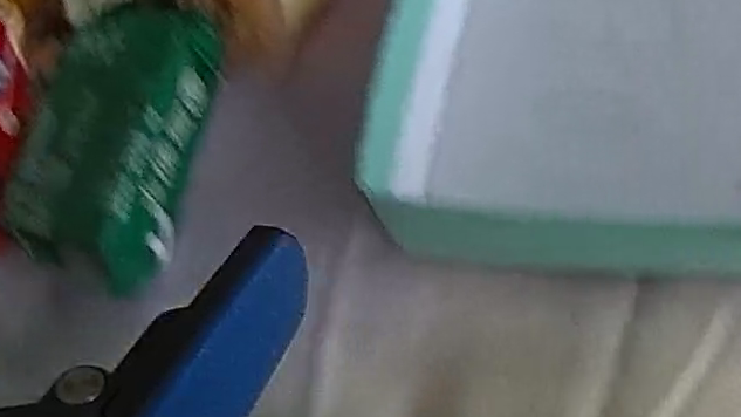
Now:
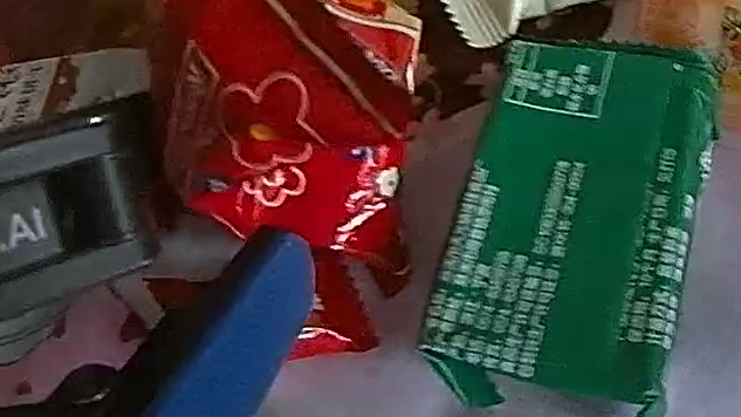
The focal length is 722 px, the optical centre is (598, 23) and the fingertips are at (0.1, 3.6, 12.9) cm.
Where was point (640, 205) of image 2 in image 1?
[123, 121]
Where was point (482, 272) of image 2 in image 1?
[35, 169]
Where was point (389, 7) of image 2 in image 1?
out of view
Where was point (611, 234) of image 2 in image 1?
[103, 140]
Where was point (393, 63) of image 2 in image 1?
out of view
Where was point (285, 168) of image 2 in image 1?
out of view
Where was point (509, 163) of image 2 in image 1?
[61, 99]
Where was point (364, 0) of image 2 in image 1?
out of view
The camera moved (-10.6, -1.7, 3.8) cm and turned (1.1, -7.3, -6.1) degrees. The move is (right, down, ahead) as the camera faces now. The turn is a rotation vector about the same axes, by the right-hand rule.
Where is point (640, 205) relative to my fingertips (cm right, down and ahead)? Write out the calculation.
Same point in image 1: (123, 121)
Lens distortion: too large to triangulate
Depth by eye ~ 12.2 cm
Right of the camera = (x - centre x) * depth / focal length = (640 - 598) * 12.2 / 722 = 0.7 cm
Down from the camera = (y - centre y) * depth / focal length = (205 - 23) * 12.2 / 722 = 3.1 cm
From the fingertips = (right, down, depth) - fingertips = (0.7, 3.1, 12.2) - (0.1, 3.6, 12.9) = (0.6, -0.5, -0.7) cm
Would the fingertips close on that exact spot? yes
